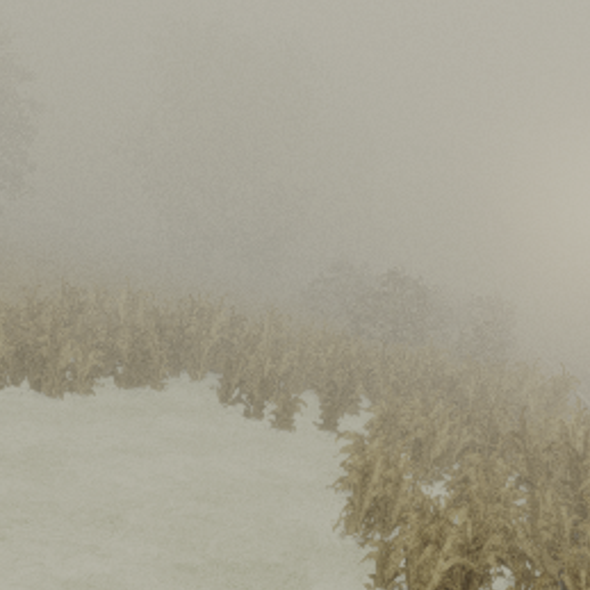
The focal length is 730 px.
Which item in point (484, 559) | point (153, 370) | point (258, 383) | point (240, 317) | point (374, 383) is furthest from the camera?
point (240, 317)

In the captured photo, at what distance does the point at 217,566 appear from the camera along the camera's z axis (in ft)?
32.6

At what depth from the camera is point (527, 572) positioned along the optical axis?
9288mm

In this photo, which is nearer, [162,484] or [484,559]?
[484,559]

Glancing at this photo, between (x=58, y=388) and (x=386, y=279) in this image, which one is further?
(x=386, y=279)

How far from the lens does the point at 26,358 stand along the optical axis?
15.5 metres

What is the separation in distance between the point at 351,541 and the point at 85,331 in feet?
32.5

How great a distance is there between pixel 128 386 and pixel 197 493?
4.95 metres

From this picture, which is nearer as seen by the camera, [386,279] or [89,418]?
[89,418]

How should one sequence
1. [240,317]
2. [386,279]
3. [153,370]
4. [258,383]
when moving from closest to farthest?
[258,383], [153,370], [240,317], [386,279]

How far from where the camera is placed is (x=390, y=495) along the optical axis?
9.96 m

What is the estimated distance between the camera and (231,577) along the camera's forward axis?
31.7 feet

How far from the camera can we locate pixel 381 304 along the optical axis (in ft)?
107

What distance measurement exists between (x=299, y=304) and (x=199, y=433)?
29.6 metres

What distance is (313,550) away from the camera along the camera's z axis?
10.9 metres
